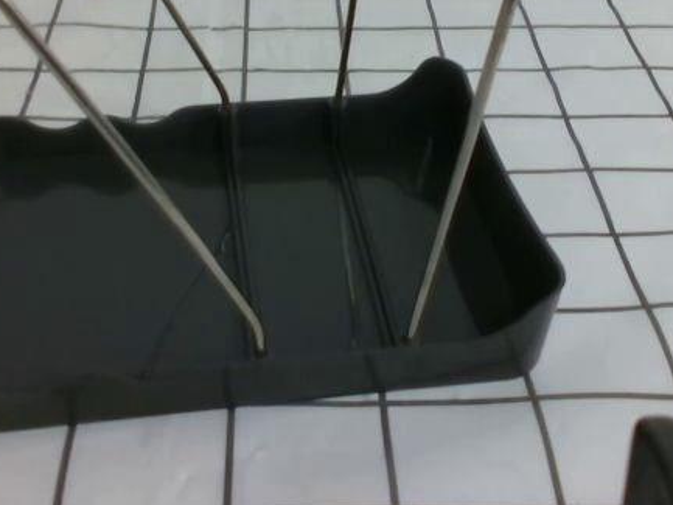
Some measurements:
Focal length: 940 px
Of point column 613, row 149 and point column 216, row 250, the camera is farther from point column 613, row 149.
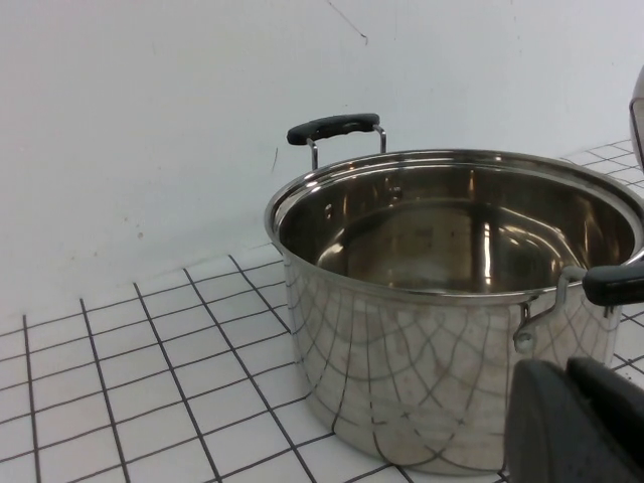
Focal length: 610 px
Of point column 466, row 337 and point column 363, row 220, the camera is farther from point column 363, row 220.
